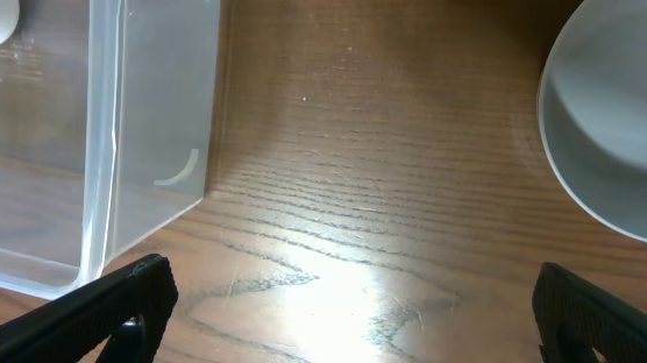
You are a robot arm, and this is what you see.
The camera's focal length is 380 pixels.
quick check: the container at 97,82 left or right of the tool tip Answer: Left.
The container at 97,82: still ahead of the fingertips after they advance 30 centimeters in the direction they face? Answer: Nope.
As the gripper's camera sees it, which way, up or down, to aim at the container at 97,82? Answer: Up.
